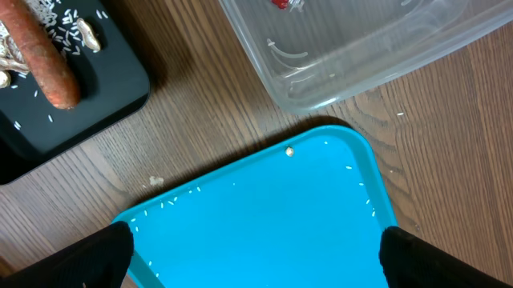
Q: The black tray near (109, 71): still ahead of the fingertips after they advance 0.3 meters in the direction they face? Answer yes or no.
A: No.
Q: In the wrist-mounted camera's picture, how far above or below the tool's aim does the orange sausage near (52, 73) appear? Tell me briefly.
A: Looks like 0.031 meters up.
Q: Could you tell me the side and height adjustment to line the gripper up with the black tray near (109, 71)? Tell me briefly.
A: Shift it 0.137 meters left and 0.028 meters up.
Q: If we only count the gripper's forward direction, how far is the orange sausage near (52, 73) from the fingertips? Tell me briefly.
A: Approximately 0.149 meters.
